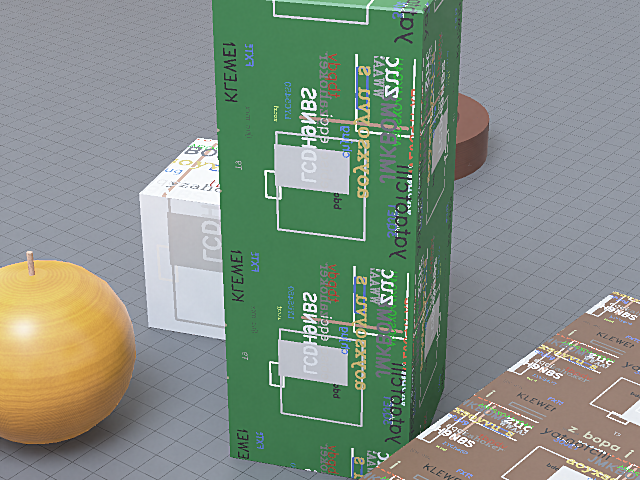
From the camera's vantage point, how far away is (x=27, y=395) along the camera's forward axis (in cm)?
52.5

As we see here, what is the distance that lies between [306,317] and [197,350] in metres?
0.130

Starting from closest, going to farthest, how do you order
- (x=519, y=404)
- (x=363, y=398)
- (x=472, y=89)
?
1. (x=519, y=404)
2. (x=363, y=398)
3. (x=472, y=89)

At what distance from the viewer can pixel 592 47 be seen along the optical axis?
1020 millimetres

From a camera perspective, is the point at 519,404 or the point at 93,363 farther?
the point at 93,363

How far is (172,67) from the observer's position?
98.2 cm

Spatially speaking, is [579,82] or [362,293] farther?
[579,82]

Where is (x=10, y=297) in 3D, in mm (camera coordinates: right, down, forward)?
(-123, 23, 533)

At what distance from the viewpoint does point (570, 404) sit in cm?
48.6

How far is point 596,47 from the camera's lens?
1.020 meters

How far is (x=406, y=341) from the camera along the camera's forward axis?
506mm

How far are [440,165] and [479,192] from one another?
0.274 m

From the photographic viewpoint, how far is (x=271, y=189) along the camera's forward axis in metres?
0.493

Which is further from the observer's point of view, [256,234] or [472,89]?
[472,89]

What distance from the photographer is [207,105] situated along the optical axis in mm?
914

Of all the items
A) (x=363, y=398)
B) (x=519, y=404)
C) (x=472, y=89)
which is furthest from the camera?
(x=472, y=89)

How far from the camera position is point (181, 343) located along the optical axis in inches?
25.07

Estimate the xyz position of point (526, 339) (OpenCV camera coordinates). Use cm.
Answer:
(9.9, 4.8, 63.9)

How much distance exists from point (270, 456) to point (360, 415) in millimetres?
47

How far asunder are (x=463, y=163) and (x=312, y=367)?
1.008 ft

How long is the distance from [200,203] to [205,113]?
301 millimetres

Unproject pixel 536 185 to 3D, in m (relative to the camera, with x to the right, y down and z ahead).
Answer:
(0.129, -0.032, 0.796)

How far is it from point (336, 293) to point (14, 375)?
131mm
